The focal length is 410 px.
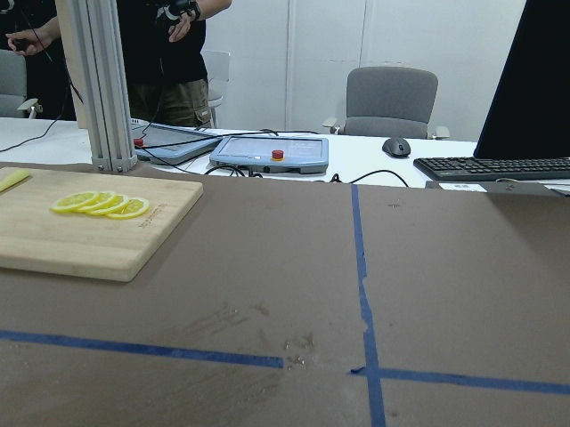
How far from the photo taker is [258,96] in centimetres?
251.7

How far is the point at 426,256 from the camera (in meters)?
0.48

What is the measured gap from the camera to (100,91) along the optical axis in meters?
0.63

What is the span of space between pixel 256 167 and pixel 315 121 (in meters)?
1.65

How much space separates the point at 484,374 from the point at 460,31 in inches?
94.28

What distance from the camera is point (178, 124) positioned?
5.458ft

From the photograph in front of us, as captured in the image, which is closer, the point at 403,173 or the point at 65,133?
the point at 403,173

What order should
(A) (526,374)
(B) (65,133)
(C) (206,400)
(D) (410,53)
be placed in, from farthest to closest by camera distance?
(D) (410,53) > (B) (65,133) > (A) (526,374) > (C) (206,400)

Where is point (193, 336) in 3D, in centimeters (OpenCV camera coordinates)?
(-7.9, 10.7, 35.3)

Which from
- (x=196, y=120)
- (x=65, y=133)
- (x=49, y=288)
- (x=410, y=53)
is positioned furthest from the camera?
(x=410, y=53)

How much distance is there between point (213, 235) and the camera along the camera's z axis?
51.3 cm

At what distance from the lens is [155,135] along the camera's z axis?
45.56 inches

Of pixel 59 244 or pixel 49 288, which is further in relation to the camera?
pixel 59 244

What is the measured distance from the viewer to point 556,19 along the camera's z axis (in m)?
0.60

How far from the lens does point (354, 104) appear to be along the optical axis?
2120 millimetres

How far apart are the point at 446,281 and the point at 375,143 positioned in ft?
2.88

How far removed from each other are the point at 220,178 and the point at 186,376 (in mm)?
415

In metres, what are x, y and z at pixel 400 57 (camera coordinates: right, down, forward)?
(0.656, -0.891, 2.365)

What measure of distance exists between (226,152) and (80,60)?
470 millimetres

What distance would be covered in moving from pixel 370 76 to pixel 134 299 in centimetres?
189.9

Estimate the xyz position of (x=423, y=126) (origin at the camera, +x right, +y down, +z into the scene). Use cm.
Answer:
(67.9, -42.3, 203.5)

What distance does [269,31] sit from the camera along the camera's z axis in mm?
2357

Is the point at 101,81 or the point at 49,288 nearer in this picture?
the point at 49,288
